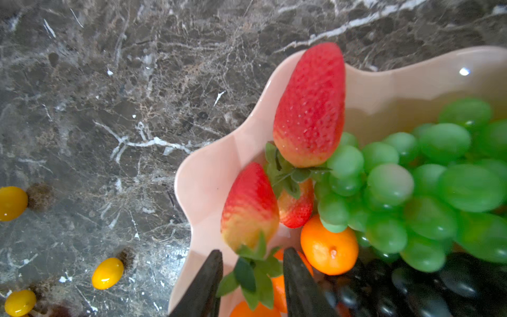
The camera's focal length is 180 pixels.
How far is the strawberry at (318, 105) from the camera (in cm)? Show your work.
Physical size ≈ 3.2 cm
Edges: (280, 100), (344, 109)
Size in the image = √((344 − 280)² + (109 − 100)²) = 65 px
Depth = focal length × physical size / size in the image = 180 × 3.2 / 65 = 8.9 cm
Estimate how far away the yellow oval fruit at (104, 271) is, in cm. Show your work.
Physical size ≈ 2.7 cm
Edges: (98, 265), (116, 283)
Size in the image = √((116 − 98)² + (283 − 265)²) = 25 px
Depth = focal length × physical size / size in the image = 180 × 2.7 / 25 = 19.4 cm
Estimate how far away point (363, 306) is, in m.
0.127
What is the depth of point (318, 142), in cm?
8.7
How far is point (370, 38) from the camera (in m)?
0.155
